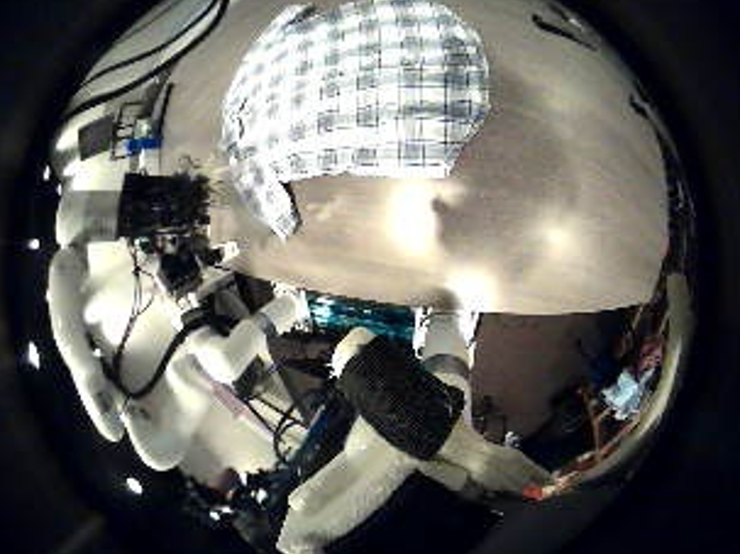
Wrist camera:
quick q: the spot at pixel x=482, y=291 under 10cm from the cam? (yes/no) no
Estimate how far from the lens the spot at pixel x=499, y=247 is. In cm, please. The spot at pixel x=499, y=247 has a depth from the camera of 23.9cm.
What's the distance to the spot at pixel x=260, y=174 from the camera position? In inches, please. The range from the camera to the spot at pixel x=260, y=174 is 11.6in.
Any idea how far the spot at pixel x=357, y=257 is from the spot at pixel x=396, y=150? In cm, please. The spot at pixel x=357, y=257 and the spot at pixel x=396, y=150 are 18.5cm apart.
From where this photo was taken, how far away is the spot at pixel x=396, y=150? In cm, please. The spot at pixel x=396, y=150 lies at roughly 21.5cm from the camera.
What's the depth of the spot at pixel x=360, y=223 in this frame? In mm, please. The camera is separated from the spot at pixel x=360, y=223 by 298mm.
